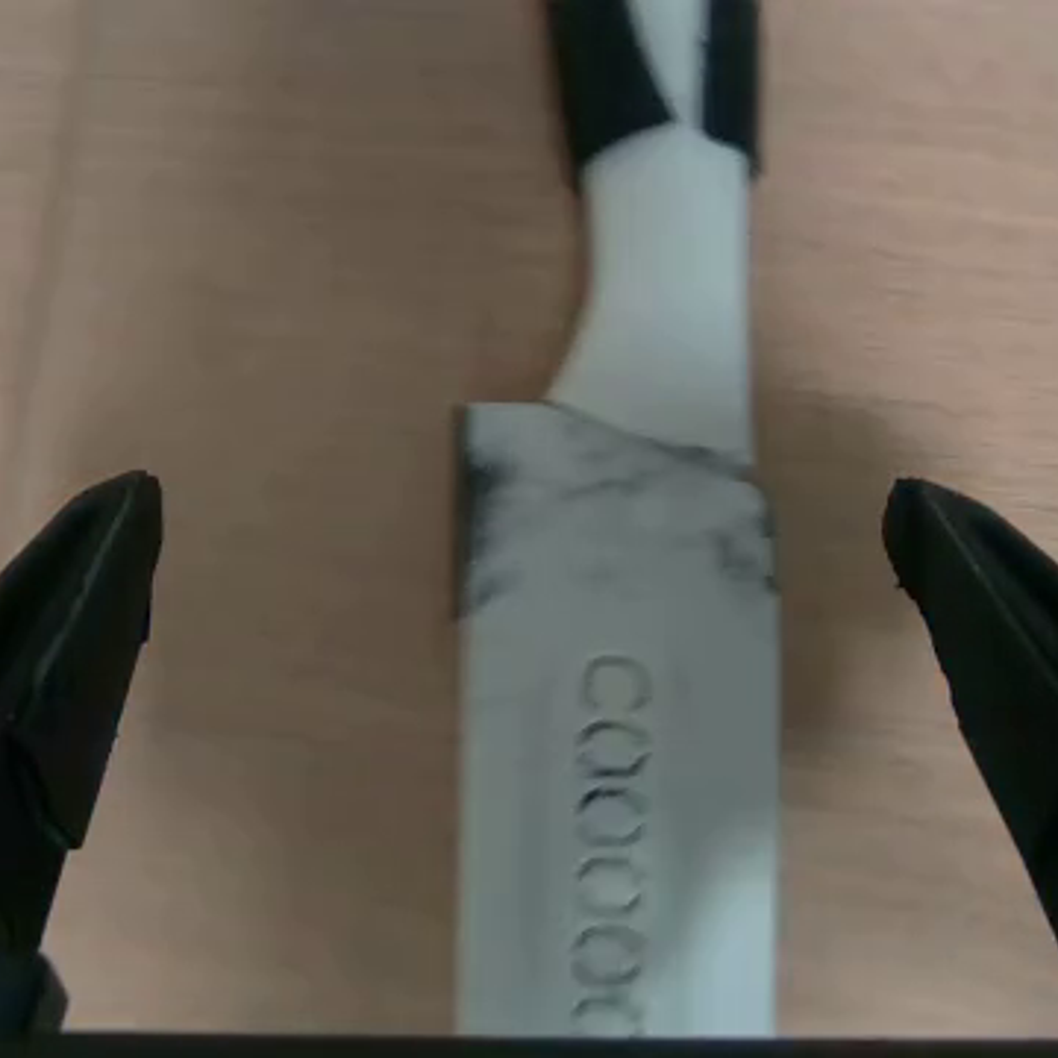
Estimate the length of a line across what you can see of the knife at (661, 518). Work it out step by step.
Physical size ≈ 5.0 cm
Endpoints: (459, 517), (771, 519)
Size in the image = √((771 - 459)² + (519 - 517)²) = 312 px
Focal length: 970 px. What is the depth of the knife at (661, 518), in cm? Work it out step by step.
Depth = focal length · physical size / size in the image = 970 · 5.0 / 312 = 15.5 cm
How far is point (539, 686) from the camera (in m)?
0.151
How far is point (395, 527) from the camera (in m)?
0.170
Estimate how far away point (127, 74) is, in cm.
18.2
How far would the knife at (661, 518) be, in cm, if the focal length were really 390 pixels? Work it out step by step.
Depth = focal length · physical size / size in the image = 390 · 5.0 / 312 = 6.2 cm
